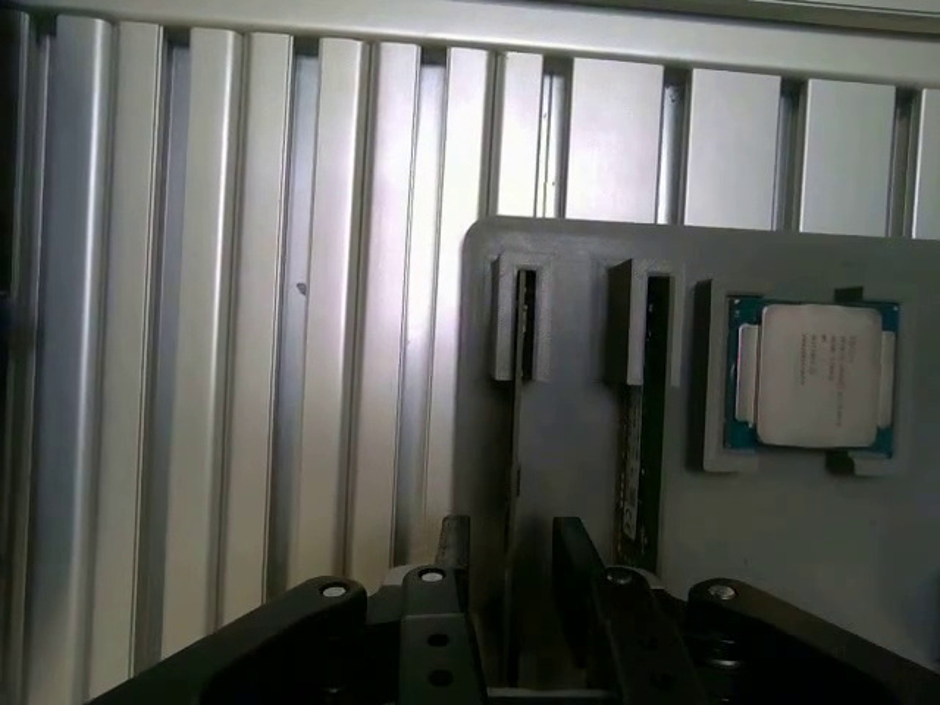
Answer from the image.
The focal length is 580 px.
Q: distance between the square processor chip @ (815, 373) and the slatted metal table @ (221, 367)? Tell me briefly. Roughly 0.183 m in a straight line.
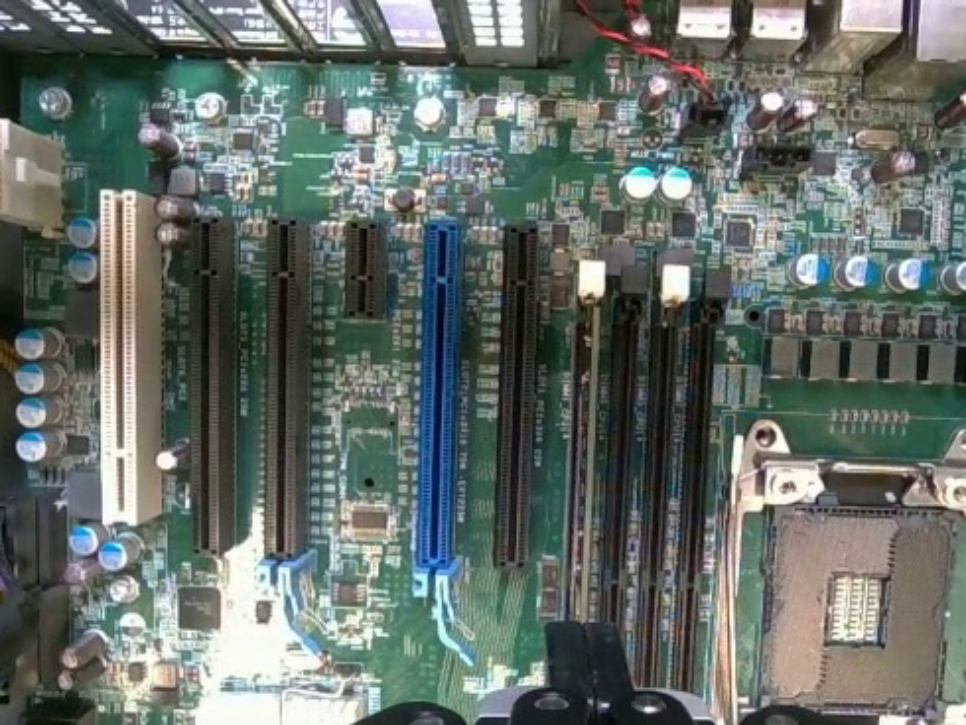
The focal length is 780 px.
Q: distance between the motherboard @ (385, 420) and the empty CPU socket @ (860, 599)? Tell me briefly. Roughly 0.140 m in a straight line.
